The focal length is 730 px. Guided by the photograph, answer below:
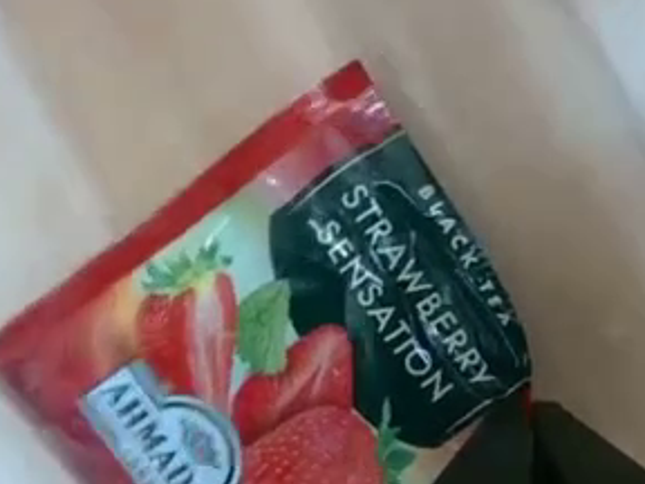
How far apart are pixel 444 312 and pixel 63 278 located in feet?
0.212

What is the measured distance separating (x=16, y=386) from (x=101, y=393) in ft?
0.049

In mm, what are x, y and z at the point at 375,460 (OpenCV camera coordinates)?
(8, 33, 108)

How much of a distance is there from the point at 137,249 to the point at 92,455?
0.033m

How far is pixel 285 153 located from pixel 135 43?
3.3cm

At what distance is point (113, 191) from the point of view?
0.415 ft

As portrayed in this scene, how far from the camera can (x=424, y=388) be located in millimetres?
106

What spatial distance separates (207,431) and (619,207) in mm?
71

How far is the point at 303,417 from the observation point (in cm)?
11.0

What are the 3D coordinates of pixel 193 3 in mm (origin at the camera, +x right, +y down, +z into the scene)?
(-19, -37, 122)

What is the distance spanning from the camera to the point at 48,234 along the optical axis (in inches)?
5.11

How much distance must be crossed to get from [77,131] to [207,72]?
0.024 metres

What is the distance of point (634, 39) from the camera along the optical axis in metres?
0.103

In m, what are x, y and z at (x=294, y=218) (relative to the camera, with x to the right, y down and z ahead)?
(-0.004, -0.003, 0.110)

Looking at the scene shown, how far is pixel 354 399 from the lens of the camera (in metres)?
0.108

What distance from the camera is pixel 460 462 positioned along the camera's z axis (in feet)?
0.262

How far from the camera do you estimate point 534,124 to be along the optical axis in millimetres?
107

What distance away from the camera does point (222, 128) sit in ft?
0.397
